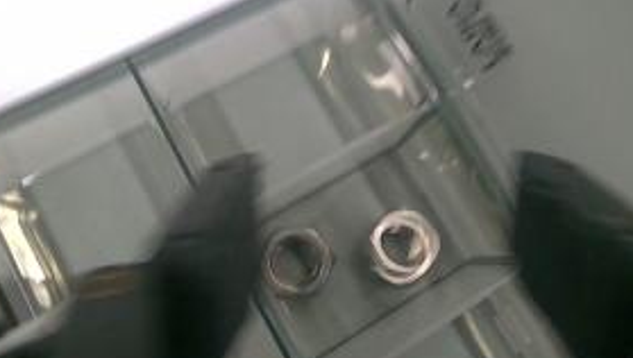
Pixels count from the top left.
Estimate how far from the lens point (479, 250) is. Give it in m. 0.16
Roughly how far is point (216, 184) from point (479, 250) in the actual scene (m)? 0.11
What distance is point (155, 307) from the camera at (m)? 0.07
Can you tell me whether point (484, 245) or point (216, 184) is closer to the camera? point (216, 184)
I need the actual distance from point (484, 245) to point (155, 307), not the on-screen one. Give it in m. 0.12
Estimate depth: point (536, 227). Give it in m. 0.09
